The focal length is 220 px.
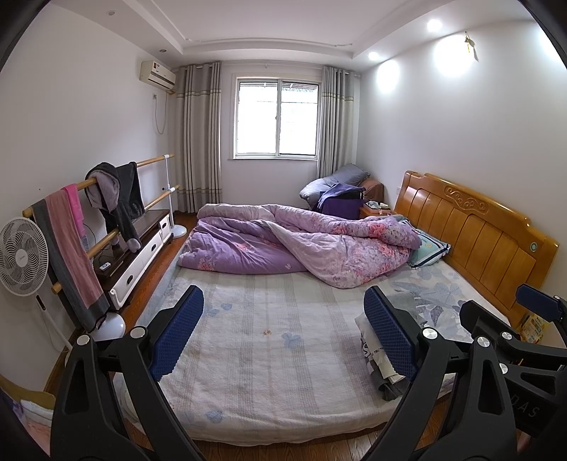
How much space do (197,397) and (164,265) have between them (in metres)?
1.861

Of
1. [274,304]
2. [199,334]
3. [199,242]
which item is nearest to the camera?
[199,334]

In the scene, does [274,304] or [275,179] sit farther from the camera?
[275,179]

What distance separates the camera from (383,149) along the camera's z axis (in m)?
2.648

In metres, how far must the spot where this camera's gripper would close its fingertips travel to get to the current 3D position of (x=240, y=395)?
0.726

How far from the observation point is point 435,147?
5.352 feet

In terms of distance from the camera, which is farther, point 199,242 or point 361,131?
point 361,131

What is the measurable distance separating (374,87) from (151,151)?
3.434m

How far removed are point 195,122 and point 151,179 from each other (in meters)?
1.153

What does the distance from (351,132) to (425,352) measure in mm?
3874

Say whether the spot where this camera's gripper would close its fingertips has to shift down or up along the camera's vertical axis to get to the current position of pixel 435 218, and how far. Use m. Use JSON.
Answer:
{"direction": "up", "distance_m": 0.115}

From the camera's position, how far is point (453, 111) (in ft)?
4.186

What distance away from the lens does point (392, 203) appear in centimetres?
254.2

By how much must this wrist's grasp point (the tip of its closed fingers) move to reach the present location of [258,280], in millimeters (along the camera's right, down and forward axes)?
(-145, 269, 1098)

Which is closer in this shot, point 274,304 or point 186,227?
point 274,304

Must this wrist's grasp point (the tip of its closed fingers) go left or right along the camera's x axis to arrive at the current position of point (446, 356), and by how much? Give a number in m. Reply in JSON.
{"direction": "right", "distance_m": 0.064}

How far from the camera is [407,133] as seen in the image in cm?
205.5

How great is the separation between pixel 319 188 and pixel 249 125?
1623mm

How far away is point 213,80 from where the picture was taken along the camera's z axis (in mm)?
2721

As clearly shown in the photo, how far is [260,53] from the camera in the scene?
8.063 feet

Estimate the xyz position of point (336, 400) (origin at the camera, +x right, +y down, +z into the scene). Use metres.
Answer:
(0.187, 0.607, 0.566)

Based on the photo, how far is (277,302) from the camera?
106.6 cm

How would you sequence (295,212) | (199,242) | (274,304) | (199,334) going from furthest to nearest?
(295,212)
(199,242)
(274,304)
(199,334)

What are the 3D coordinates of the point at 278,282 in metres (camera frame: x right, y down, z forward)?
(-0.030, 0.316, 1.224)

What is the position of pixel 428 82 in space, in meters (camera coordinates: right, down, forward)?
(1.493, -1.502, 1.479)

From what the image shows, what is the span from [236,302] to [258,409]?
1.900ft

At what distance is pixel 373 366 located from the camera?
63.9 centimetres
